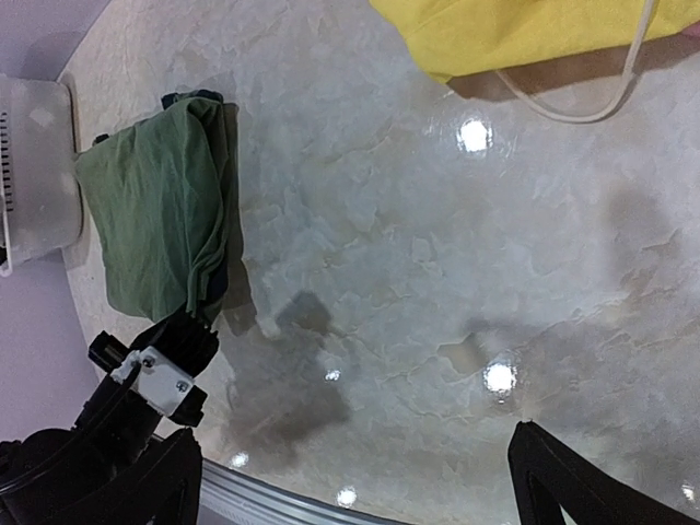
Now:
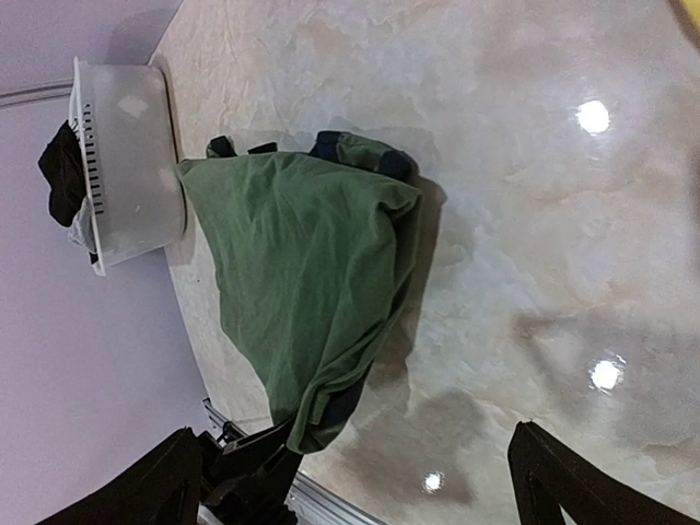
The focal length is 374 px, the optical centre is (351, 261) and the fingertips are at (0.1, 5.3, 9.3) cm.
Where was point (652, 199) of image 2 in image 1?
[398, 149]
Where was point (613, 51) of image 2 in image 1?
[370, 55]
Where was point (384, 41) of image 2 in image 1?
[231, 62]
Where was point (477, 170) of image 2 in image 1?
[284, 147]
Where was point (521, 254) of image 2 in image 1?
[314, 203]
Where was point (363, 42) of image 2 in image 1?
[218, 63]
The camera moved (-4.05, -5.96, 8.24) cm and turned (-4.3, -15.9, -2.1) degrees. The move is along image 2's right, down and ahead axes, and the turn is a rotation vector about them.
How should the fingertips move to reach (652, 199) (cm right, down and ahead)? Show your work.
Match in image 1: (398, 149)
Lens distortion: too large to triangulate
Estimated depth ≈ 13.0 cm
Right of the camera ≈ 13.7 cm
Down from the camera ≈ -2.8 cm
From the fingertips = (right, down, depth) - fingertips = (13.7, -2.8, 13.0) - (0.1, 5.3, 9.3) = (13.6, -8.1, 3.7) cm
Is that point where the fingertips would close? no
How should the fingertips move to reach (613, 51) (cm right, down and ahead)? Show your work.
Match in image 1: (370, 55)
Lens distortion: too large to triangulate
Estimated depth ≈ 12.2 cm
Right of the camera ≈ 11.9 cm
Down from the camera ≈ -9.5 cm
From the fingertips = (right, down, depth) - fingertips = (11.9, -9.5, 12.2) - (0.1, 5.3, 9.3) = (11.8, -14.8, 2.9) cm
Is that point where the fingertips would close? no
